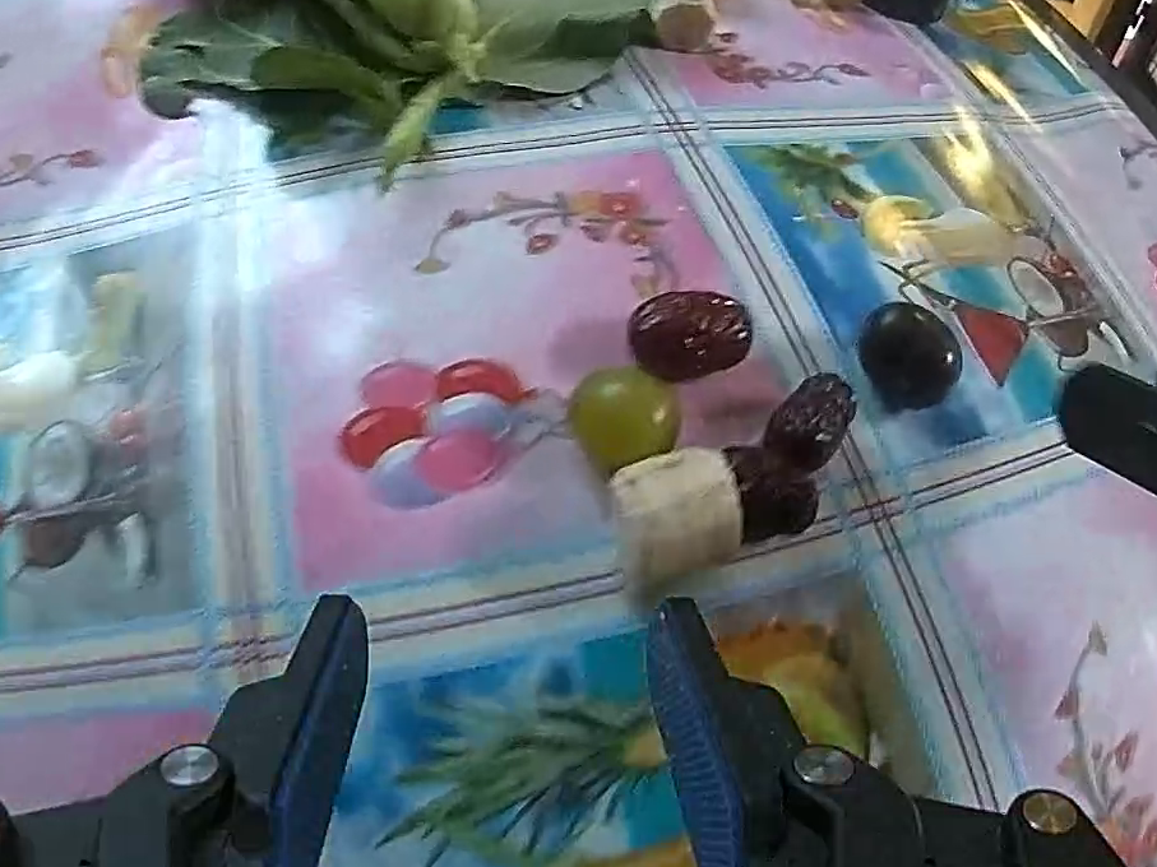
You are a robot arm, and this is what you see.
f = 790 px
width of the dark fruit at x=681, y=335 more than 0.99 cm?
Yes.

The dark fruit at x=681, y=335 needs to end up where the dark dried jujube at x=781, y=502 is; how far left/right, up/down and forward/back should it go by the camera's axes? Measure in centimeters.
right by 1.7, then down by 3.6, then back by 1.9

